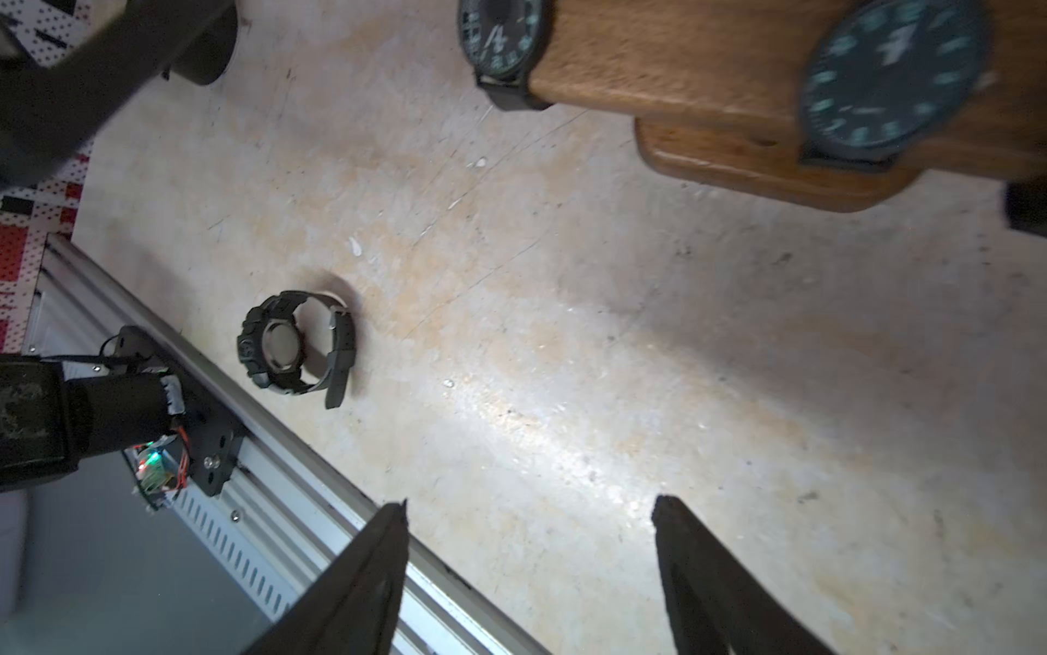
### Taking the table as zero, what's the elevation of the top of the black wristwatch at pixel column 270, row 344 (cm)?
5.0

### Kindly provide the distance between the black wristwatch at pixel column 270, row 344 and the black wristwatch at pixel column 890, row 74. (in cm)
33.8

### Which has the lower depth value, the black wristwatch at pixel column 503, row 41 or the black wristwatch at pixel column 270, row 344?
black wristwatch at pixel column 503, row 41

